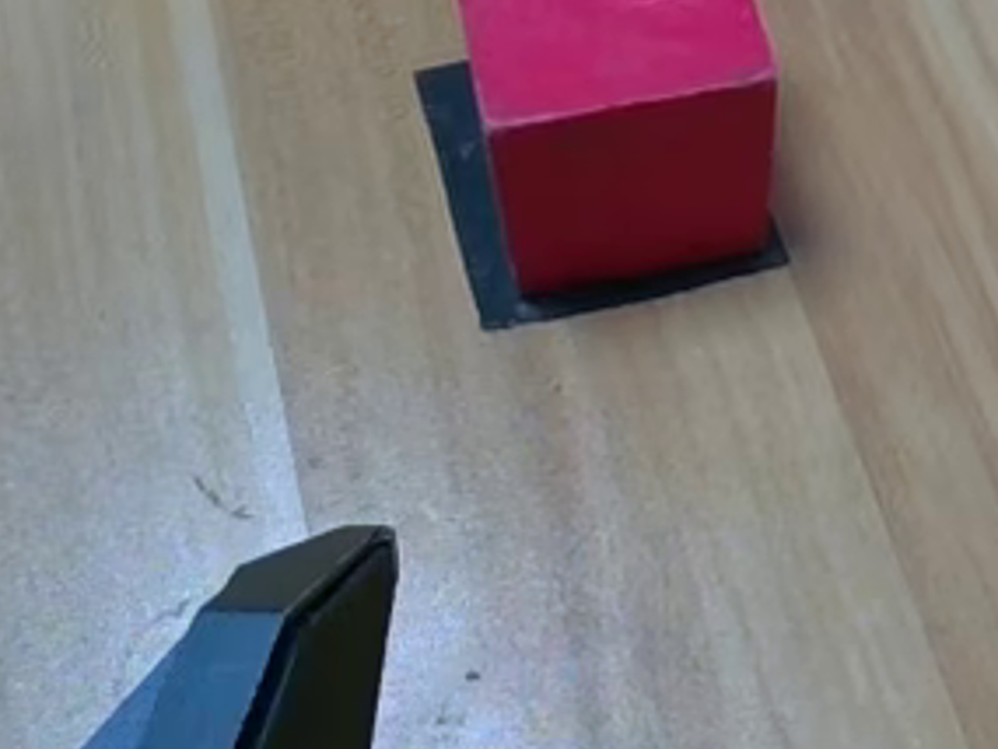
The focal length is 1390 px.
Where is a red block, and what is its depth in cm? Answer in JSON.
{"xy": [614, 40], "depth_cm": 19.0}
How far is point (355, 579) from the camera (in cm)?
11.2
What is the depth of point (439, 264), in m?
0.222
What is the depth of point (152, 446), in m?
0.209
